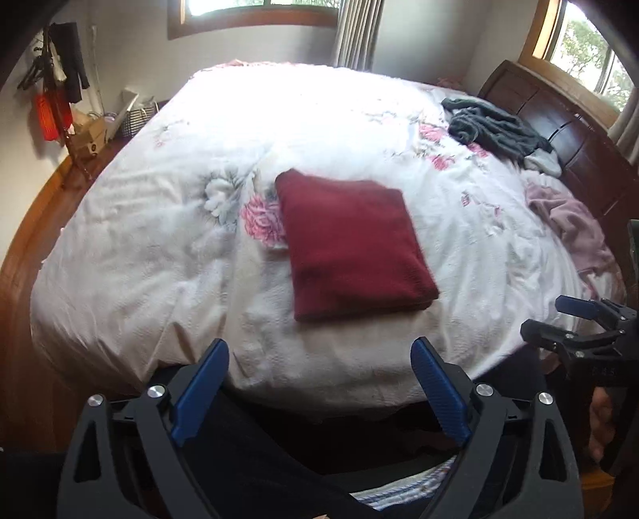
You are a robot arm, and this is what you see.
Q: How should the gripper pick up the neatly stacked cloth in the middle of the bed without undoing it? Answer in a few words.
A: Grip all layers and keep it level.
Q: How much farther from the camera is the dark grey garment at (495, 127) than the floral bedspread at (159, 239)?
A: Approximately 376 mm.
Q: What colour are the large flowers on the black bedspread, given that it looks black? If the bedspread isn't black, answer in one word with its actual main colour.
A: White
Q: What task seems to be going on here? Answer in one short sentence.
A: Clothes are being folded on a bed.
